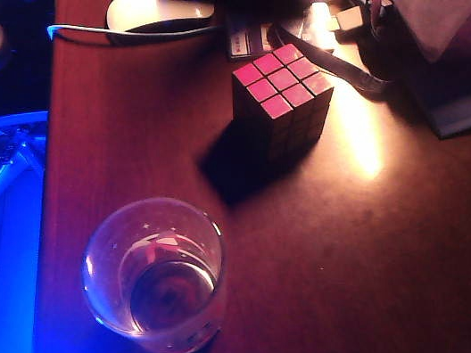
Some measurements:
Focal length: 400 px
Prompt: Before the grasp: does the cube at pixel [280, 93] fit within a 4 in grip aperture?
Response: yes

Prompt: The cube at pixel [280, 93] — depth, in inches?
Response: 12.2 in

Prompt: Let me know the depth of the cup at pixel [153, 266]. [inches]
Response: 11.7 in

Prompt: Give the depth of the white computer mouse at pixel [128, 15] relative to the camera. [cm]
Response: 42.6 cm

